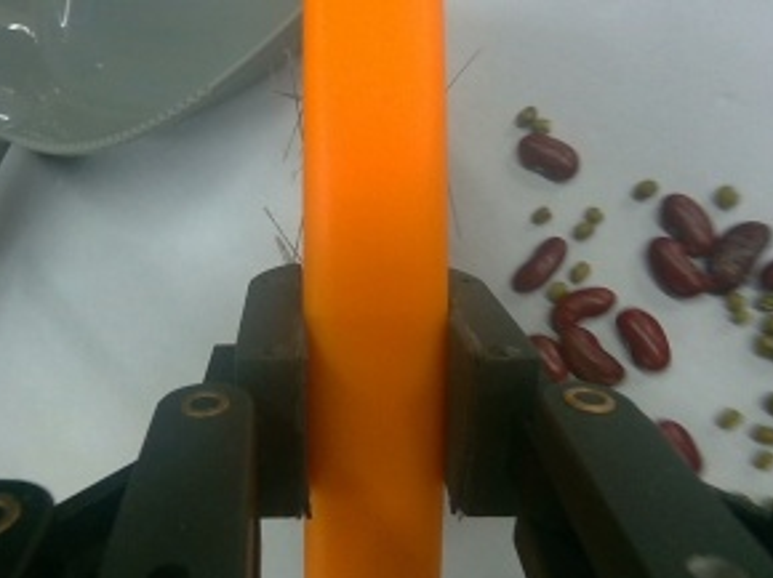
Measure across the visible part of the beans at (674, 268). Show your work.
Real size ~ 1.6 cm
Edge pixels: (650, 242), (696, 293)
Size in pixels = sqrt((696 - 650)**2 + (293 - 242)**2) = 69 px
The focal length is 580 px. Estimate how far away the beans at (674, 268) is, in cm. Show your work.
Distance from the camera = focal length * real size / size in pixels = 580 * 1.6 / 69 = 13.4 cm
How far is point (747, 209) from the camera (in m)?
0.130
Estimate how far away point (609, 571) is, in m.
0.051
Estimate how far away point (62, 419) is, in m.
0.214
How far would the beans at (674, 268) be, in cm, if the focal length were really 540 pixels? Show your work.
Distance from the camera = focal length * real size / size in pixels = 540 * 1.6 / 69 = 12.5 cm
